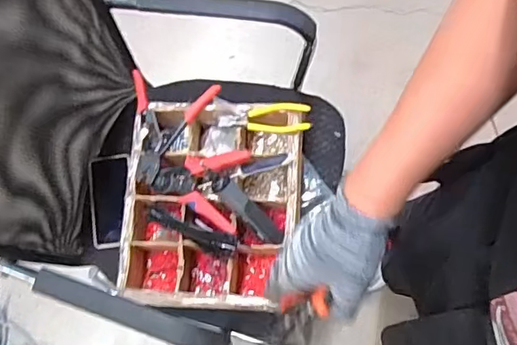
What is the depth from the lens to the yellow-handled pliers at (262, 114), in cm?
82.4
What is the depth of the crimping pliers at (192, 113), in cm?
84.3
